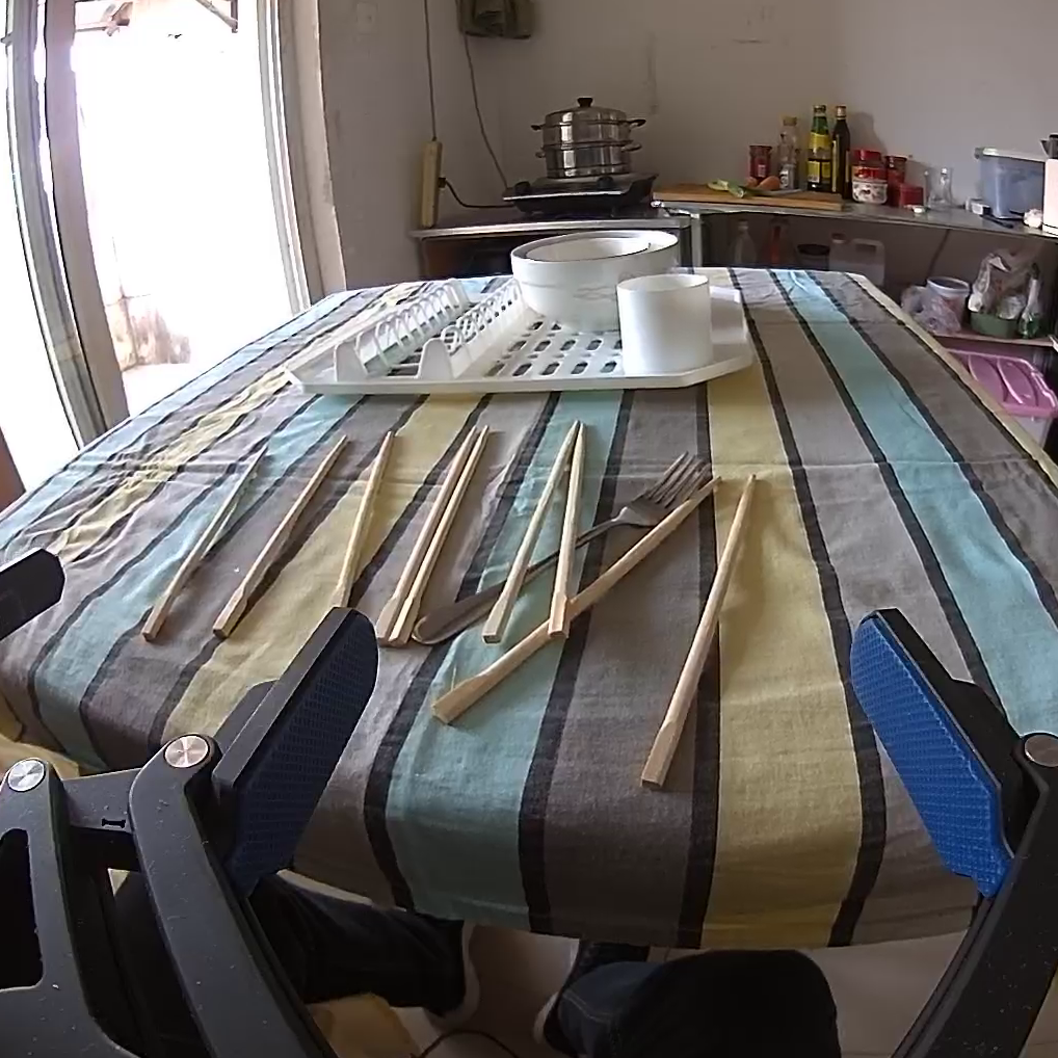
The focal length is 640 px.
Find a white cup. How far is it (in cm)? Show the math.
Position in the image: (661, 311)
Endpoints: (620, 326), (710, 320)
Apparent span = sqrt((710 - 620)**2 + (326 - 320)**2) = 90 px
Physical span ~ 6.4 cm
Depth = focal length * physical span / apparent span = 640 * 6.4 / 90 = 45.5 cm
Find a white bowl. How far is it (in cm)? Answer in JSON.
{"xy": [569, 279], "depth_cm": 52.3}
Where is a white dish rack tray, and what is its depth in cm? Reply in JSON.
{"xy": [522, 359], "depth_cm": 51.8}
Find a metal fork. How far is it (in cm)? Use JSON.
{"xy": [684, 475], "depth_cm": 34.6}
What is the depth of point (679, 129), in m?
1.720
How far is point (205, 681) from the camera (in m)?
0.210
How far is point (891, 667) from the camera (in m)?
0.094
